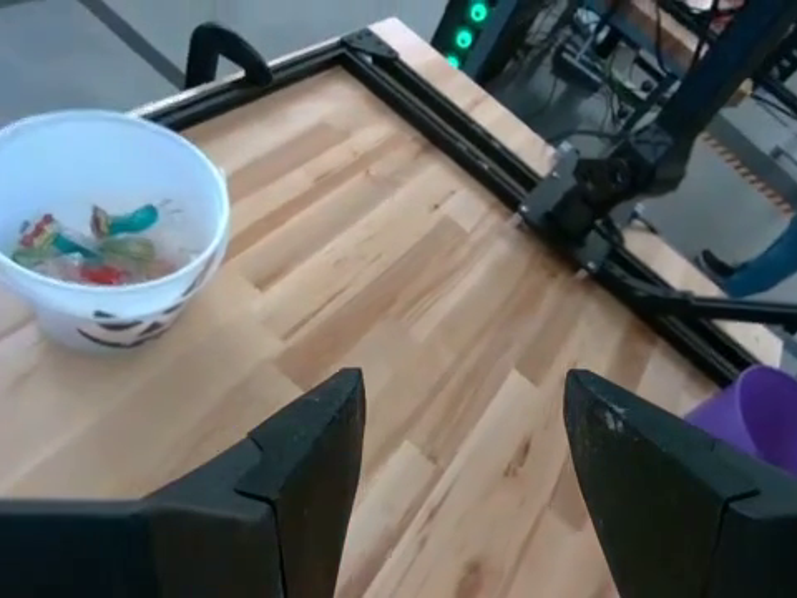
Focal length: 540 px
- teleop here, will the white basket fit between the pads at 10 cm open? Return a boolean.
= false
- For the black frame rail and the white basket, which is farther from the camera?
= black frame rail
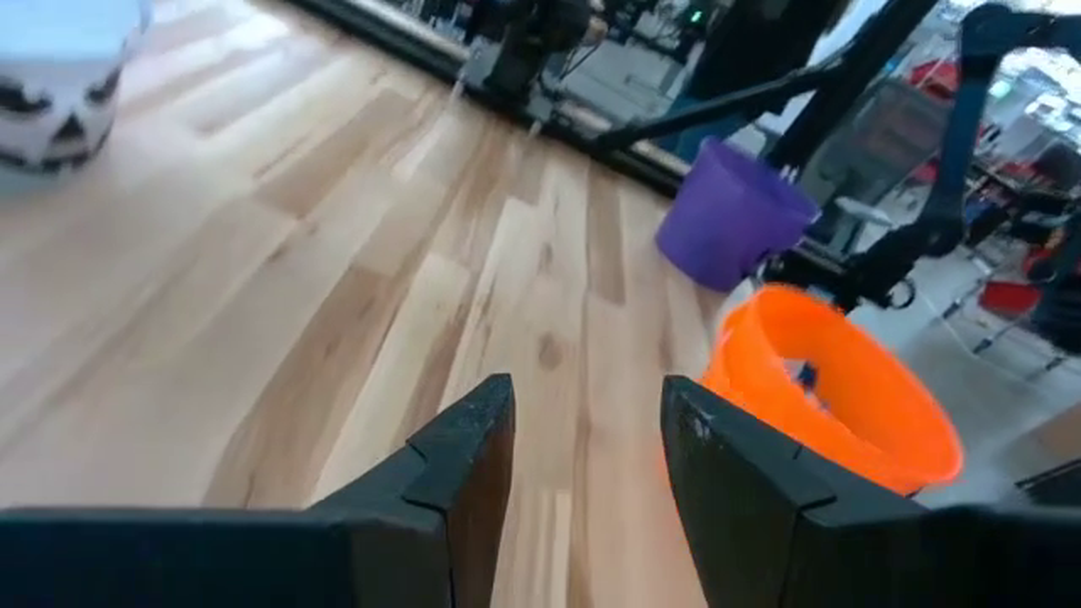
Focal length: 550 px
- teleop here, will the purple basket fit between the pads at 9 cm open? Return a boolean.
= false
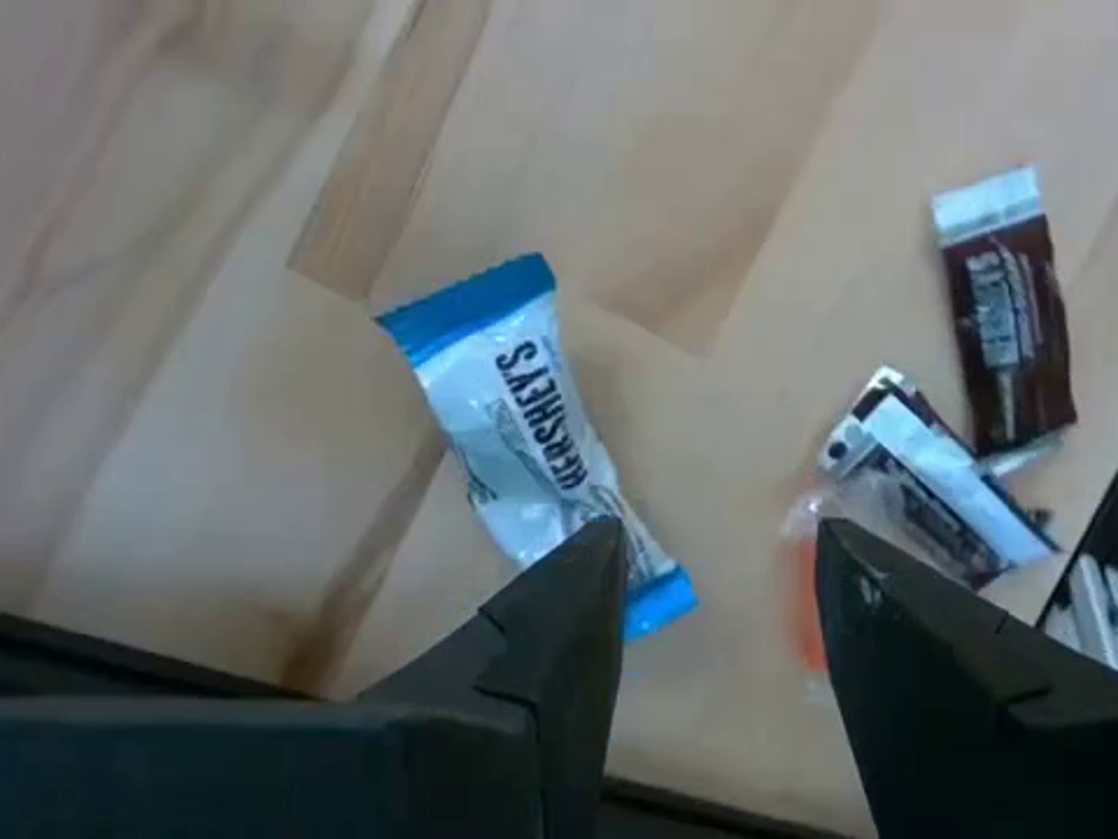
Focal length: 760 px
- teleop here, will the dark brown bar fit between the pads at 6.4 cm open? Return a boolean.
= true
